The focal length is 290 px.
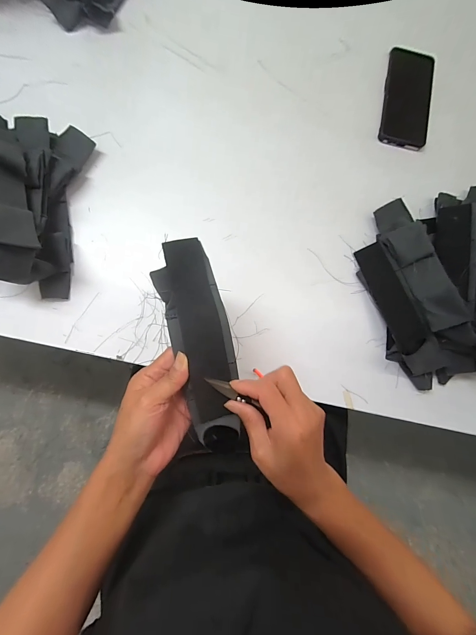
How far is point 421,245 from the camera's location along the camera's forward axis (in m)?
0.400

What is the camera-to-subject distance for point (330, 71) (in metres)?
0.480

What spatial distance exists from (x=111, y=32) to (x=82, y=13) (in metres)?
0.042

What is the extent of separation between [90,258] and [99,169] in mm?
132

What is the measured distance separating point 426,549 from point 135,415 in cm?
153.3

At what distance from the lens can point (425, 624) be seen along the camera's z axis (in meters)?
0.241

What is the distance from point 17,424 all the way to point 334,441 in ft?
3.986

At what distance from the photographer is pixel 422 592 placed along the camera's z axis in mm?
253

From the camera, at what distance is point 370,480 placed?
124.8 cm

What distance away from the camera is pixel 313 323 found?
425mm

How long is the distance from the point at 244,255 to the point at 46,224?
0.864 ft

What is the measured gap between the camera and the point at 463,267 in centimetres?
39.2

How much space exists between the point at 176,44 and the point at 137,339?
464mm

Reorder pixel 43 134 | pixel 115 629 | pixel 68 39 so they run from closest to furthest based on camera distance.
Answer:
pixel 115 629 → pixel 43 134 → pixel 68 39

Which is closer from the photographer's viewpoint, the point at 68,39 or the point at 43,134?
the point at 43,134

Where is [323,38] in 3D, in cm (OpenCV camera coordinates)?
(14.4, -46.7, 48.7)

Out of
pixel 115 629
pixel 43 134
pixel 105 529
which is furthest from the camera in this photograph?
pixel 43 134

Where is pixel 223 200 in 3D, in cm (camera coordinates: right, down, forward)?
(-2.3, -18.6, 46.4)

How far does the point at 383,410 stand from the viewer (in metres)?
0.425

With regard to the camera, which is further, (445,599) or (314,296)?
(314,296)

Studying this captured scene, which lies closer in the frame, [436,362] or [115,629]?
[115,629]

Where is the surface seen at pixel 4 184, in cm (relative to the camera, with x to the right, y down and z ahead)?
(-26.8, -15.2, 33.4)

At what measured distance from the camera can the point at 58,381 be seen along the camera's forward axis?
3.611 feet
